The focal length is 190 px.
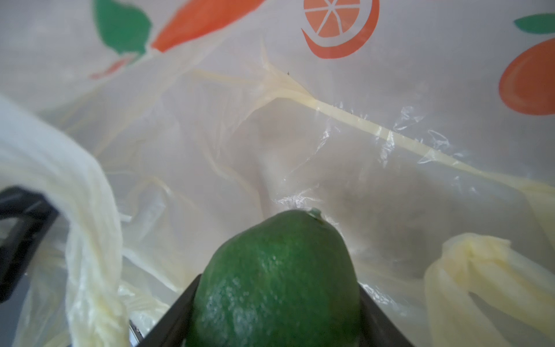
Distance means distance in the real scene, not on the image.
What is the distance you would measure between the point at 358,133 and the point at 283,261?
0.174 m

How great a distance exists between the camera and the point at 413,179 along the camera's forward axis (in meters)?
0.177

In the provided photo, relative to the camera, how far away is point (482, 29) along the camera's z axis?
0.181 m

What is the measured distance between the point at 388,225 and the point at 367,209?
0.071 ft

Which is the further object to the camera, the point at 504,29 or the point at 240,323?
the point at 504,29

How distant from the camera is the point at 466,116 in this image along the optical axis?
173 millimetres

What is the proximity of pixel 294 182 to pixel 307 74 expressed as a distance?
0.122 m

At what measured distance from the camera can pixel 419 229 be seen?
0.169m

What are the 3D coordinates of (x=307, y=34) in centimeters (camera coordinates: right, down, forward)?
(4.2, -15.7, 23.8)

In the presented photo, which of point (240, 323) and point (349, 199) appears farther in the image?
point (349, 199)

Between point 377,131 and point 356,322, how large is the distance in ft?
0.557

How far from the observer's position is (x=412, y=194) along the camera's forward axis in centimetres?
17.6

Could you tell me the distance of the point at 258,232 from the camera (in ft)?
0.231

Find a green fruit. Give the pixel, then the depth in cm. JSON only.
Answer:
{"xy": [279, 285], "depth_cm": 5.8}

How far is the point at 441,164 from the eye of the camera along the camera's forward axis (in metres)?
0.173

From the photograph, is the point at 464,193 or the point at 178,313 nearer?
the point at 178,313

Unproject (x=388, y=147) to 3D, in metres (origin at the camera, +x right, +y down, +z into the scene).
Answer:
(0.112, -0.021, 0.188)

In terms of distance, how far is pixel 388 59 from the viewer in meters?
0.203
